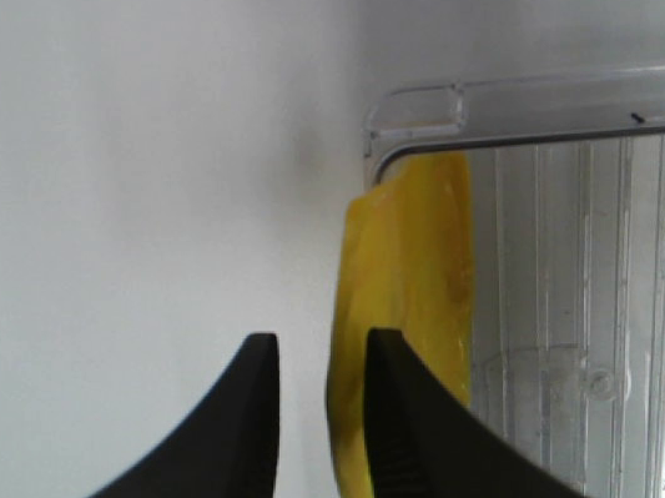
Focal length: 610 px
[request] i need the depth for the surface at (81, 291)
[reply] 19.4 centimetres
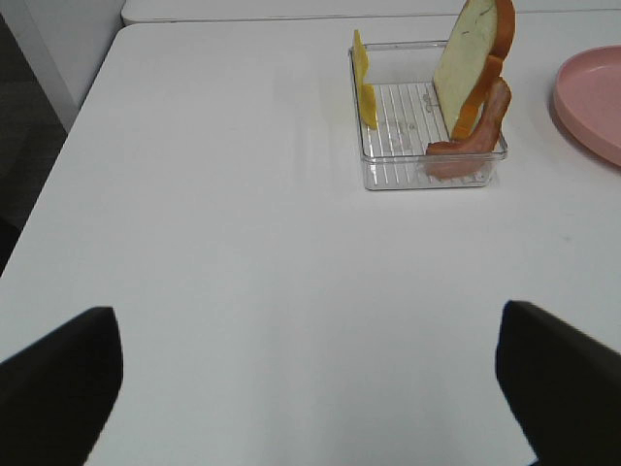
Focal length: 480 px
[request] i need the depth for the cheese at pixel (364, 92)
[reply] 50.6 centimetres
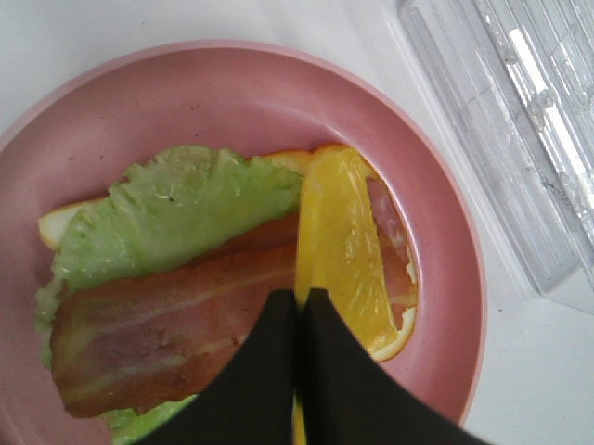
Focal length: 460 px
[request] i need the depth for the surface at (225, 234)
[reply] 17.0 centimetres
